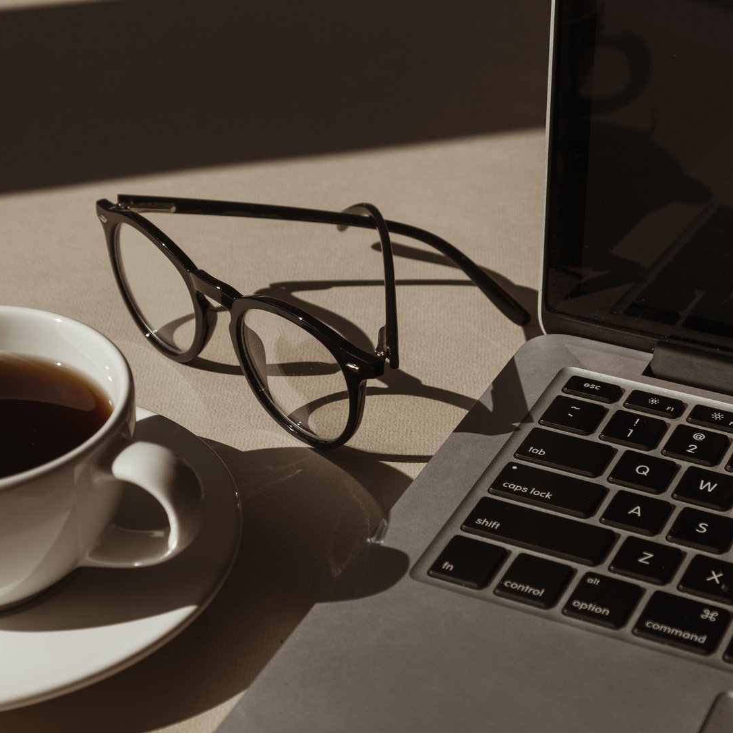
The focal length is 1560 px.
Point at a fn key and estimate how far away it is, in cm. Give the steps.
Position in the image: (468, 562)
Edges: (427, 570), (506, 556)
Apparent span = √((506 − 427)² + (570 − 556)²) = 80 px
Real span ≈ 1.9 cm
Depth = focal length × real span ÷ apparent span = 1560 × 1.9 ÷ 80 = 37.0 cm
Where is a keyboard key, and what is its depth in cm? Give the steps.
Position in the image: (540, 531)
Edges: (469, 514), (609, 548)
Apparent span = √((609 − 469)² + (548 − 514)²) = 144 px
Real span ≈ 3.5 cm
Depth = focal length × real span ÷ apparent span = 1560 × 3.5 ÷ 144 = 37.9 cm
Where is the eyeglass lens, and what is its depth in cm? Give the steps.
Position in the image: (296, 373)
Edges: (247, 311), (341, 431)
Apparent span = √((341 − 247)² + (431 − 311)²) = 152 px
Real span ≈ 4.5 cm
Depth = focal length × real span ÷ apparent span = 1560 × 4.5 ÷ 152 = 46.2 cm
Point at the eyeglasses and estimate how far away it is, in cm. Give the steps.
Position in the image: (265, 323)
Edges: (110, 256), (524, 323)
Apparent span = √((524 − 110)² + (323 − 256)²) = 419 px
Real span ≈ 13.0 cm
Depth = focal length × real span ÷ apparent span = 1560 × 13.0 ÷ 419 = 48.4 cm
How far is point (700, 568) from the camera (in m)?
0.372
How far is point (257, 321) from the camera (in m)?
0.470
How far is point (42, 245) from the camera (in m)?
0.559
